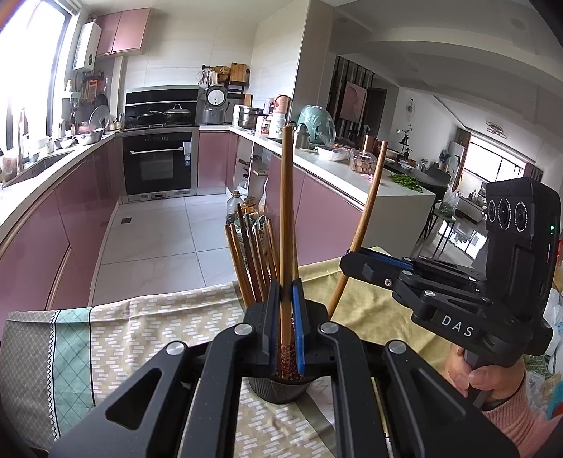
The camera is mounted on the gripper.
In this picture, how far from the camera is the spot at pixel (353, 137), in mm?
3407mm

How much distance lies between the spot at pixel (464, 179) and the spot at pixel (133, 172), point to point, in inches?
286in

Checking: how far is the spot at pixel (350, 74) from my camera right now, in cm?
294cm

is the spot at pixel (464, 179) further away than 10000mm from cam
no

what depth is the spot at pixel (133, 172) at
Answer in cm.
186cm

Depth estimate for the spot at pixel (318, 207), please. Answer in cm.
101cm

